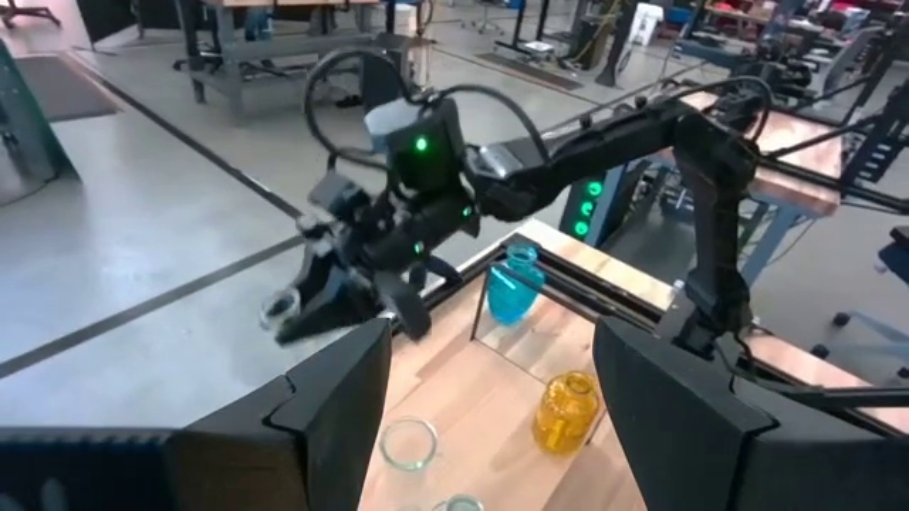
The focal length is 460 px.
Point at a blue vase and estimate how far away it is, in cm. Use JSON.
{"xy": [509, 295], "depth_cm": 71.9}
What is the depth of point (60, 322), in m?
1.696
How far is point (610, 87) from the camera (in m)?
5.304
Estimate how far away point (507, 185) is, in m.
0.409
